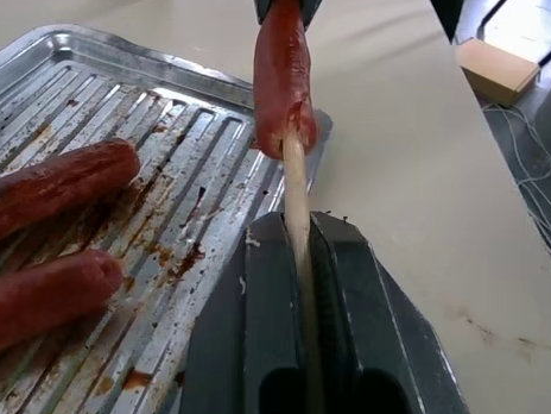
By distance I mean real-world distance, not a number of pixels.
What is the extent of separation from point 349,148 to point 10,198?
0.13 meters

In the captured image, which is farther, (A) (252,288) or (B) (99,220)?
(B) (99,220)

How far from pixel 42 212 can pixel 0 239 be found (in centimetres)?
1.4

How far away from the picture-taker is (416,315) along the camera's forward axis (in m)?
0.07

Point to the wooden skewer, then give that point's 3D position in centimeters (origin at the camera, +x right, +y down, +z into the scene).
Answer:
(293, 186), at (0.4, -0.5, 10.2)

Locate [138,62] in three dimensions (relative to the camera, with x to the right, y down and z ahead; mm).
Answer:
(-62, -66, 210)

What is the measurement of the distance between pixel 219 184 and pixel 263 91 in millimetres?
54

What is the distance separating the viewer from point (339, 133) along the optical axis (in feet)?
0.67

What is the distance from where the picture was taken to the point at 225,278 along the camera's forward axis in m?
0.07

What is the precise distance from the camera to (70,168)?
14.5 centimetres

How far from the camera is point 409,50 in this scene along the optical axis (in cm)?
27.4

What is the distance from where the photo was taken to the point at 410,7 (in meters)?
0.32

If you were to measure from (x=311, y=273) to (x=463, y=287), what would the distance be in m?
0.09

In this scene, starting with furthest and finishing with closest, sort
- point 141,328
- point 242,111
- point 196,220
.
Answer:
point 242,111, point 196,220, point 141,328

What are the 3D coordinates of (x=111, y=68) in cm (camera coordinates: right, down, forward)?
(-7.5, -6.3, 21.1)

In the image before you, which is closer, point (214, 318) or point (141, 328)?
point (214, 318)

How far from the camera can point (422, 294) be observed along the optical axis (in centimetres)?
14.9

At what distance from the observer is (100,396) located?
114mm
